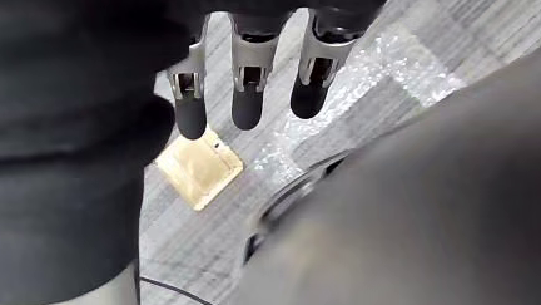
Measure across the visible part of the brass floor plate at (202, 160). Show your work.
True span: about 10.6 cm
Edge pixels: (175, 187), (221, 142)
Span in the image = sqrt((221 - 175)^2 + (187 - 142)^2) = 64 px
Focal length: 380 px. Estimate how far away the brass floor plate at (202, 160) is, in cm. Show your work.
Distance from the camera = focal length * true span / span in the image = 380 * 10.6 / 64 = 62.9 cm
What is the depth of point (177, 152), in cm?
62.9
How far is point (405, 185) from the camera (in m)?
0.106
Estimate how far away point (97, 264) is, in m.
0.061
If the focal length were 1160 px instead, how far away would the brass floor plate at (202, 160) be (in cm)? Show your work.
Distance from the camera = focal length * true span / span in the image = 1160 * 10.6 / 64 = 192.1 cm
